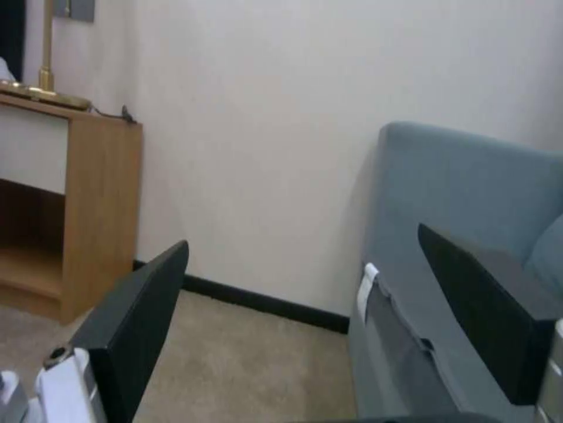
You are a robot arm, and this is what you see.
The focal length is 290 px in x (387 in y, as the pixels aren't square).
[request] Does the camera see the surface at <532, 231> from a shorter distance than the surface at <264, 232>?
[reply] Yes.
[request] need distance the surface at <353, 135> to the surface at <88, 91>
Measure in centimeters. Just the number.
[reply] 95.9
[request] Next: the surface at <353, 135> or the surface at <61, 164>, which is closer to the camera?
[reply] surface at <61, 164>
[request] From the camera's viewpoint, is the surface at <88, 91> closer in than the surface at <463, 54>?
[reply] No.
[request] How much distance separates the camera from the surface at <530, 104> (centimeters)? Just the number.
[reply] 89.9
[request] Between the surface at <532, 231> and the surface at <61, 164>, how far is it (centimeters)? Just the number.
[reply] 122.7
